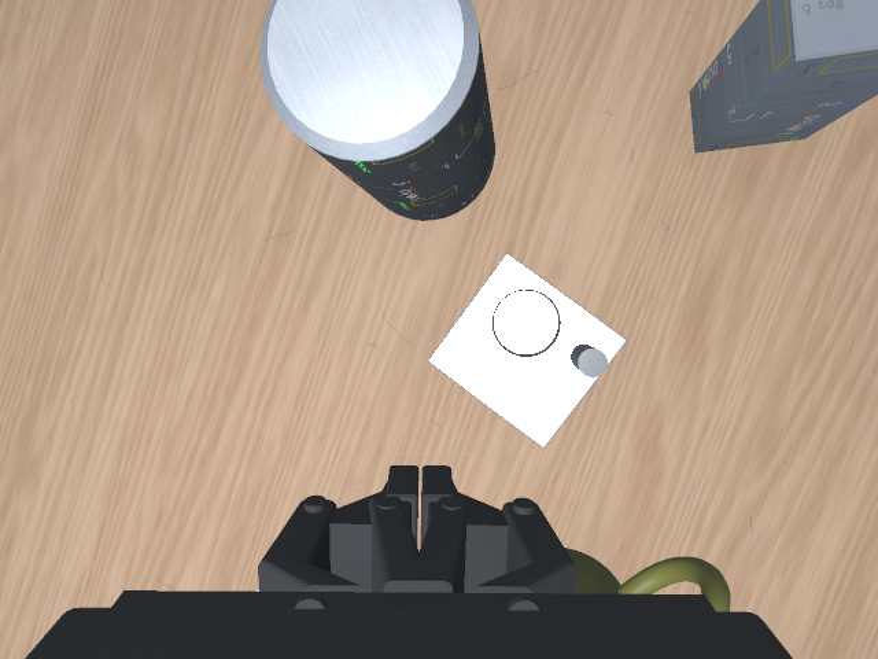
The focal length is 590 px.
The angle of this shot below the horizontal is 82°.
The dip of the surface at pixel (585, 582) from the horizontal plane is 90°.
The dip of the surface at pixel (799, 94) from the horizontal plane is 90°.
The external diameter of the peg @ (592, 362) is 1.1 cm.
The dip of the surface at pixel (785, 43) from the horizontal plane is 90°.
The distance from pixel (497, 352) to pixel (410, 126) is 12.1 cm.
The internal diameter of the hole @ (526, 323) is 3.0 cm.
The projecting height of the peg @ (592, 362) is 3.2 cm.
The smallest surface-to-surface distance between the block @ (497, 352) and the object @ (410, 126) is 3.1 cm.
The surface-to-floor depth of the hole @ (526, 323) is 1.8 cm.
